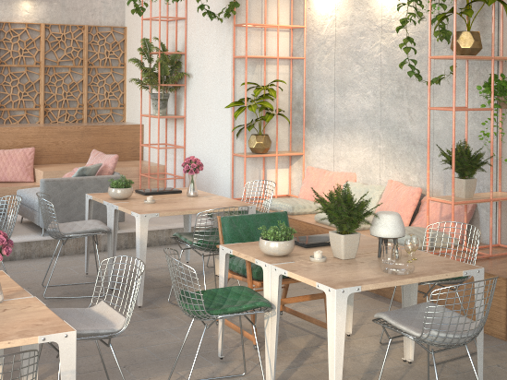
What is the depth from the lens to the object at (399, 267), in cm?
519.6
